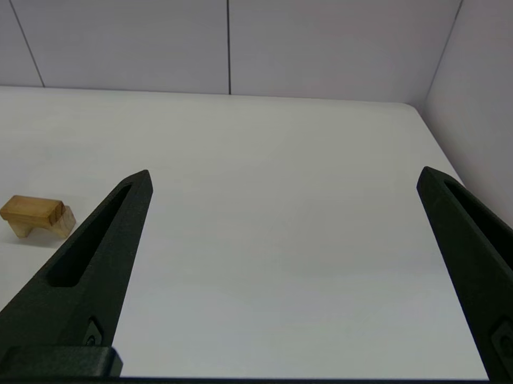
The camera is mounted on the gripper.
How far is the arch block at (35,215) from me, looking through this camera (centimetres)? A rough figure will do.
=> The depth is 36 centimetres.
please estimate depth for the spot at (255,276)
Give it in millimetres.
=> I'd estimate 359 millimetres.
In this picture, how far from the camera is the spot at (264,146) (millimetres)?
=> Roughly 555 millimetres from the viewpoint.
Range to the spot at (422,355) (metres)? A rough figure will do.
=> Its depth is about 0.30 metres.
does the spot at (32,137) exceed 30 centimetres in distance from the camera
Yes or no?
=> Yes
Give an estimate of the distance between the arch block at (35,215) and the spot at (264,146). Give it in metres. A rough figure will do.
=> 0.33 metres
